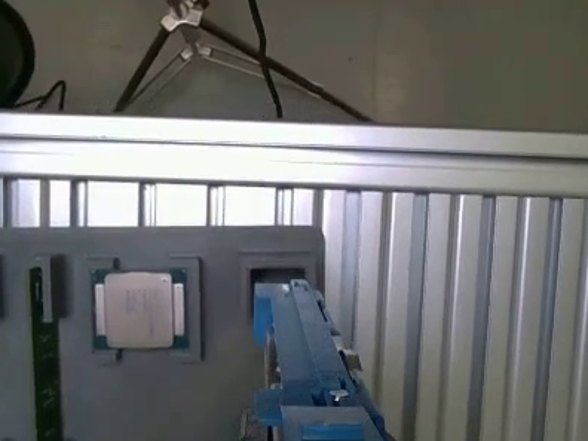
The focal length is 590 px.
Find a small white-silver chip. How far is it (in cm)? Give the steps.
Position in the image: (137, 319)
Edges: (135, 272), (135, 348)
Apparent span = 348 - 272 = 76 px
Physical span: about 4.2 cm
Distance from the camera = focal length * physical span / apparent span = 590 * 4.2 / 76 = 32.6 cm
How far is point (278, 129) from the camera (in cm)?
34.2
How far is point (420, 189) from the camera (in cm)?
34.8
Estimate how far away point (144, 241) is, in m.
0.34
